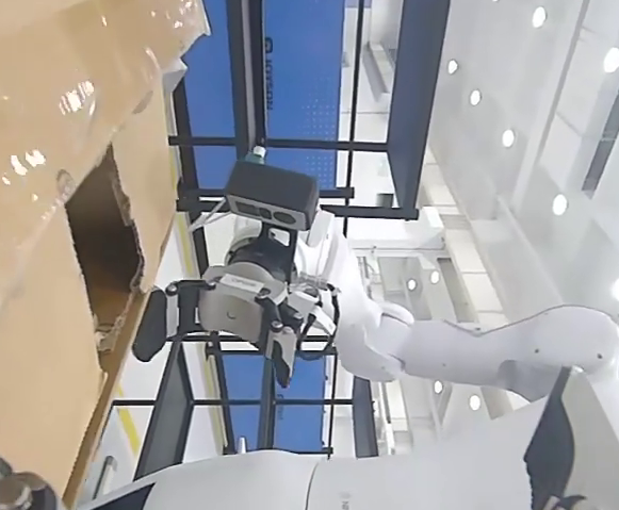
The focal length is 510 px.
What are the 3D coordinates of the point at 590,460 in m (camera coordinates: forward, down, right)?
(0.092, 0.039, 0.055)

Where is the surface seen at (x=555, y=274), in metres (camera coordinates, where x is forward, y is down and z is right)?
(5.474, 0.197, 2.636)

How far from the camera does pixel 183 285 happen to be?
40.5 cm

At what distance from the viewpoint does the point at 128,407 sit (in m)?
2.239

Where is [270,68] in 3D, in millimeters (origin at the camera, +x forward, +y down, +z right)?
(3126, -1046, -224)

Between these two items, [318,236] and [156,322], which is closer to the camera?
[156,322]

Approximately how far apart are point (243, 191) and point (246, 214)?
0.086 ft

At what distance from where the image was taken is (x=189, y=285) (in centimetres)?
40.7

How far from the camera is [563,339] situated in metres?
0.614

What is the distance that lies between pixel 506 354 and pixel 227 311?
0.416 meters

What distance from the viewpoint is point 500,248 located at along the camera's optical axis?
5.998 metres

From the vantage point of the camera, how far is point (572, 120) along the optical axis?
216.03 inches

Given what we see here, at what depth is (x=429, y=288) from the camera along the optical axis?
6.161m

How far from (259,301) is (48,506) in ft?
1.100

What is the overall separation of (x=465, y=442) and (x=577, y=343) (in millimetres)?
199

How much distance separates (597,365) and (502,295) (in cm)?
559.3

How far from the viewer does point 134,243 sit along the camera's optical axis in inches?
11.48

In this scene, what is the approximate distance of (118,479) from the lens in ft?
6.814

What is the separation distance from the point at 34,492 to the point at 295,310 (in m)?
0.353
